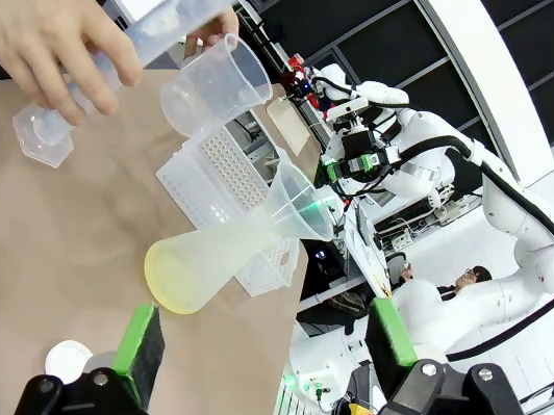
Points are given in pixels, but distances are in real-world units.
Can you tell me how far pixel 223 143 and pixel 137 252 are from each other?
34.6cm

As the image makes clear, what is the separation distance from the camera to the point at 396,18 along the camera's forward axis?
3.76 meters

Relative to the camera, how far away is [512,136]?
3.90 m

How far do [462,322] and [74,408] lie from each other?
80.3cm

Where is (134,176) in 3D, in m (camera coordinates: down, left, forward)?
(-0.045, 0.204, 0.516)

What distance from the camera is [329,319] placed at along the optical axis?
2.41m

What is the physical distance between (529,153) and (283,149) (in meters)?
3.78

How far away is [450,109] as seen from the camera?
13.310 feet

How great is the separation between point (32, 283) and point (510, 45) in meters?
4.79

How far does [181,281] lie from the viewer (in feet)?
1.40

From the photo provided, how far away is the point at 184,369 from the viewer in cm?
40.8

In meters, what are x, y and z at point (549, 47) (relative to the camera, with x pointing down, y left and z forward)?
(-1.915, -3.289, 3.393)

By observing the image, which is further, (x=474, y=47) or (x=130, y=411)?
(x=474, y=47)

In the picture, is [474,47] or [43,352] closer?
[43,352]

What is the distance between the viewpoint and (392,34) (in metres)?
3.85

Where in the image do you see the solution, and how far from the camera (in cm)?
(169, 285), 42.7 cm

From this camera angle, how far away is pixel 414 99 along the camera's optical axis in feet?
13.46

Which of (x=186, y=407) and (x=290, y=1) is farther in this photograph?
(x=290, y=1)
